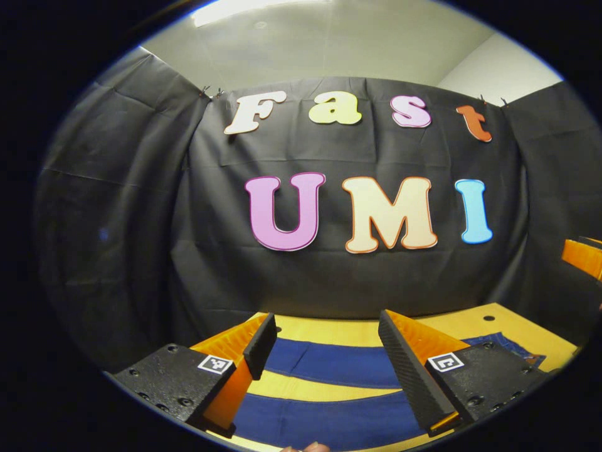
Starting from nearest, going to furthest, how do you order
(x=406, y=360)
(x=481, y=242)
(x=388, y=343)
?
(x=406, y=360)
(x=388, y=343)
(x=481, y=242)

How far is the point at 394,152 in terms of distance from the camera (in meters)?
0.627

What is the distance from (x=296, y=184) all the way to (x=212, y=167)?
1.238 ft

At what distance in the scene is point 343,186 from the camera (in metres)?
0.654

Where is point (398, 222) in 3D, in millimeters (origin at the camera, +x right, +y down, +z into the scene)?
(329, -15, 624)

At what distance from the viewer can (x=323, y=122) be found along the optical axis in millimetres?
676

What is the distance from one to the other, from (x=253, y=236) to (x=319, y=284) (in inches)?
12.10

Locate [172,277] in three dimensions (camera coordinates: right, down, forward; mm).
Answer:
(-598, 257, 753)

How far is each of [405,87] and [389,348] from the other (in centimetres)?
103.9

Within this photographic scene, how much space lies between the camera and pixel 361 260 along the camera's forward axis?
2.147 feet

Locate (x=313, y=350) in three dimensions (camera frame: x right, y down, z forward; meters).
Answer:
(0.024, 0.422, 0.493)

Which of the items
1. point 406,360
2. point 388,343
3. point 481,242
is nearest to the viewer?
point 406,360

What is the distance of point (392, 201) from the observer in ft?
2.056

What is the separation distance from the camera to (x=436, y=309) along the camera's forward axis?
0.583m

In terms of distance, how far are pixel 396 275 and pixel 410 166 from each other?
0.452 metres

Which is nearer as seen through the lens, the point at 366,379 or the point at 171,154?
the point at 366,379

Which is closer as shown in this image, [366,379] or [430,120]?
[366,379]

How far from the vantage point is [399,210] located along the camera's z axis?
62.2cm

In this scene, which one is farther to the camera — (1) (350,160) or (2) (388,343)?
(1) (350,160)

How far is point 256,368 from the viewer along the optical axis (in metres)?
0.081

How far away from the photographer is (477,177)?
545 mm

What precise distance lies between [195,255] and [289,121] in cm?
72.5

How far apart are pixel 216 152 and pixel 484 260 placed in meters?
1.209
